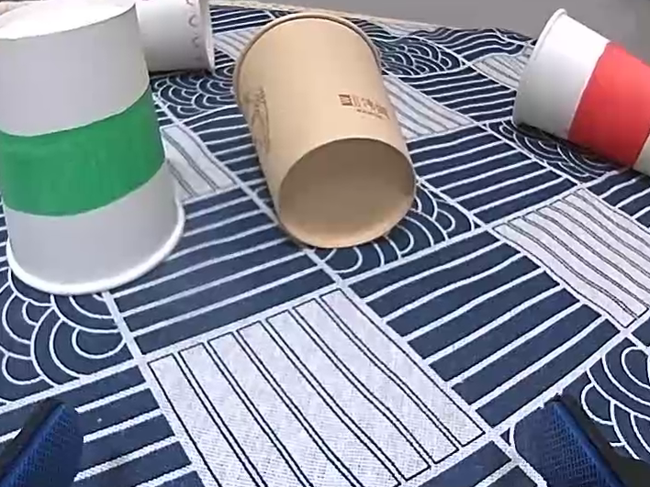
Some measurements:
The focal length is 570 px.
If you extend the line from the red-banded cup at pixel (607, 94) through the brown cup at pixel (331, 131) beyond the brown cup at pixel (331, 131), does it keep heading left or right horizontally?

Left

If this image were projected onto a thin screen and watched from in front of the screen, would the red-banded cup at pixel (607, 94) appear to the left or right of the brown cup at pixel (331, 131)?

Right

